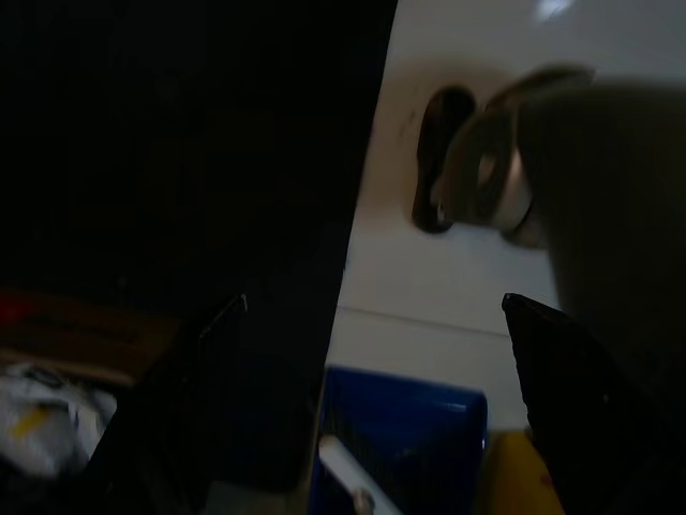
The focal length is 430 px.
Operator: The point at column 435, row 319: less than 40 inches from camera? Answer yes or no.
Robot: Yes.
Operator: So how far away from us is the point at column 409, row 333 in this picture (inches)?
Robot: Approx. 24.7 inches.
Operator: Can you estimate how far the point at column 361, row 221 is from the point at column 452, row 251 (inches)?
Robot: Approx. 5.2 inches.
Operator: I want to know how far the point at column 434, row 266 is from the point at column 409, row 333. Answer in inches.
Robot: Approx. 4.2 inches.
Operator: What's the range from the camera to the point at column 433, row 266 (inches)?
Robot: Approx. 23.4 inches.
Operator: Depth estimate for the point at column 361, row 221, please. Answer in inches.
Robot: Approx. 22.3 inches.
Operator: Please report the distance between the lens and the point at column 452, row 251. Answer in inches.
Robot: Approx. 23.0 inches.
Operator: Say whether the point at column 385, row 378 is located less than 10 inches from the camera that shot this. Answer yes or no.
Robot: No.
